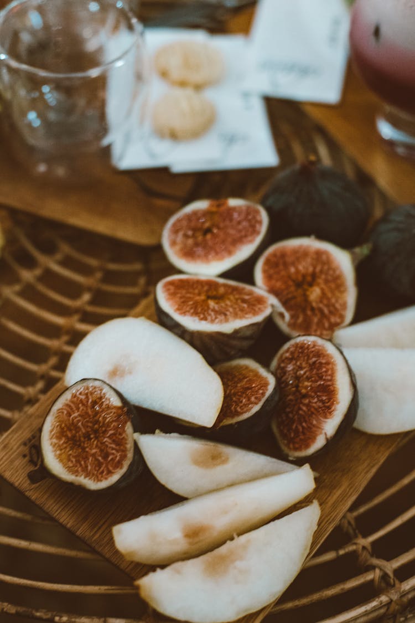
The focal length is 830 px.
How far apart, point to point, are the pear slice at pixel 209,519 and the spot at pixel 121,418 in cm? Answer in JSON. Answer: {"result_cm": 5.6}
Pick the nearer of the pear slice at pixel 209,519 and the whole dark fig at pixel 316,204. Answer in JSON. Answer: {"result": "pear slice"}
Report the depth difference of the round cookie at pixel 190,63 with respect to the spot at pixel 214,352. (in cm) Answer in JSON. Answer: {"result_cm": 13.9}
Range to the spot at pixel 248,130 in cm? Answer in JSON. Answer: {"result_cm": 50.1}
camera to the spot at pixel 187,217 distance pls
(in cm) Answer in JSON. Answer: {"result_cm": 42.1}
How far are the whole dark fig at pixel 316,204 and the spot at pixel 214,352 from each other in cm? Answer in JSON. Answer: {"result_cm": 9.3}
I'm wondering how far the round cookie at pixel 190,63 is from the spot at pixel 248,130. (in cm) Answer in JSON. Answer: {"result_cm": 5.7}
